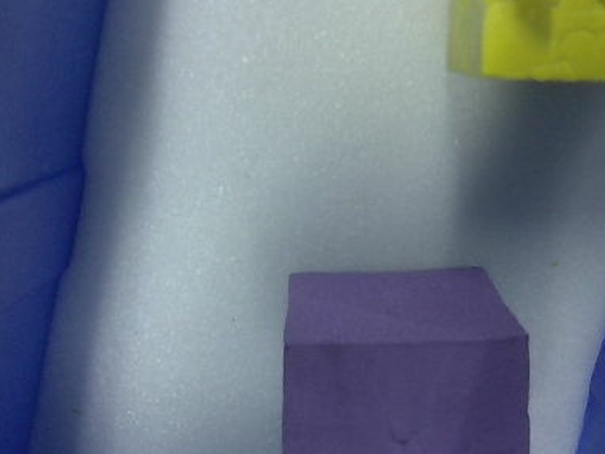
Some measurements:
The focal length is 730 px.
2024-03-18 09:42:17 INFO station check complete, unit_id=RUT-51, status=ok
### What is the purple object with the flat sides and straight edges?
A block

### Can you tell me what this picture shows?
A purple block sits on a pale surface with blue material along the sides and part of a yellow object at the top right.

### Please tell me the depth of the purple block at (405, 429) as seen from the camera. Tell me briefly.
0.17 meters.

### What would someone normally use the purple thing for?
It is normally used for stacking, building or playing.

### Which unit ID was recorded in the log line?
The recorded unit ID is RUT-51.

